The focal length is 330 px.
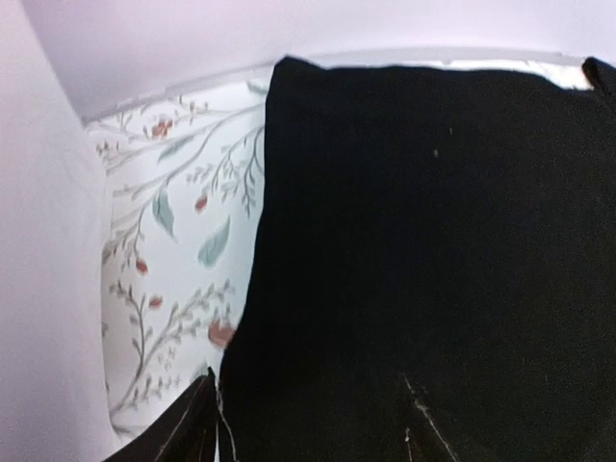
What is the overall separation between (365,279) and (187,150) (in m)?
0.139

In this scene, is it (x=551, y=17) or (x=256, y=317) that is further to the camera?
(x=551, y=17)

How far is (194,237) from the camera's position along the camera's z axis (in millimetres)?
182

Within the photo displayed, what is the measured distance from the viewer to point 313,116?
8.34 inches

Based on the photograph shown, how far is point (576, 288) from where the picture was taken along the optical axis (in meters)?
0.173

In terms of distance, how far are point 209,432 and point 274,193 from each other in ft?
0.442

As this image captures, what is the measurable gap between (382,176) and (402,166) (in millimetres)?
16

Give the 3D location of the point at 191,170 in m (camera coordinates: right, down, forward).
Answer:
(-0.073, -0.036, 0.199)

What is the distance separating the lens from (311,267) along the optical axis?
17.6cm

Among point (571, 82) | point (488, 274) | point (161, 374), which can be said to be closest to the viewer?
point (161, 374)

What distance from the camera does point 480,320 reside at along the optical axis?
166 millimetres

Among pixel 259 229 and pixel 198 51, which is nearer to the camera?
pixel 259 229

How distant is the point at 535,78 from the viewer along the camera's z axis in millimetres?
248

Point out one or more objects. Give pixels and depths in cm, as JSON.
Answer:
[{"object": "black cloth", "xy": [423, 241], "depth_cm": 18.3}]

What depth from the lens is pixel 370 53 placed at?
24.7cm

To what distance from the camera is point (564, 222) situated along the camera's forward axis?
0.627 ft

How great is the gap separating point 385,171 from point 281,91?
0.093 m

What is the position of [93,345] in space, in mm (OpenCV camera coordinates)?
(-105, 59, 133)
